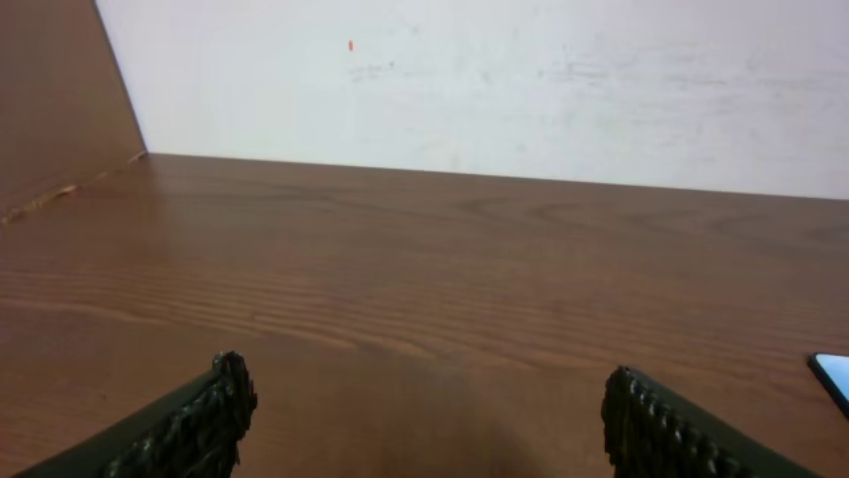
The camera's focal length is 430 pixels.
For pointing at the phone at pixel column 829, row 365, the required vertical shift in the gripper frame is down.
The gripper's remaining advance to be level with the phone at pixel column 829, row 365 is 0.167 m.
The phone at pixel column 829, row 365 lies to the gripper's right.
